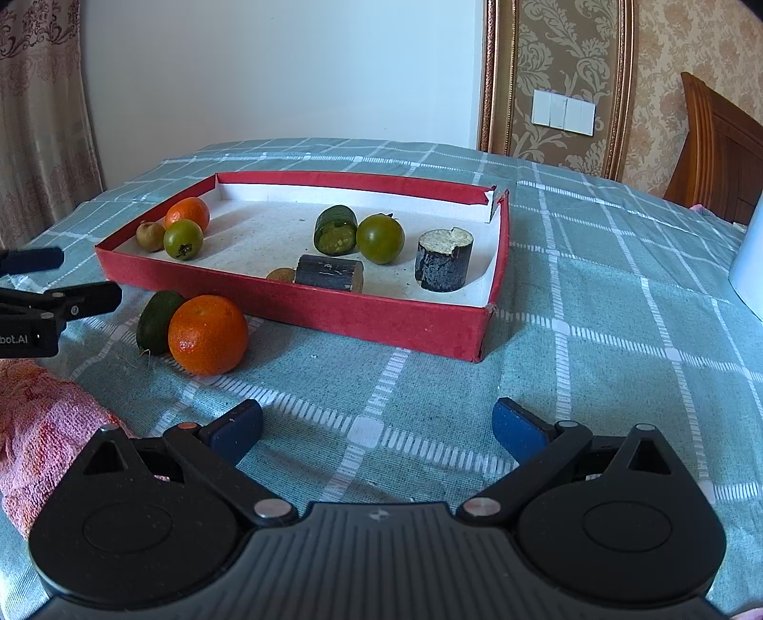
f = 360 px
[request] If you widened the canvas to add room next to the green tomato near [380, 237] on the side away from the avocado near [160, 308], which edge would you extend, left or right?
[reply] Right
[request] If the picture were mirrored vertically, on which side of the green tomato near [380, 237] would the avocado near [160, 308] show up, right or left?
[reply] Left
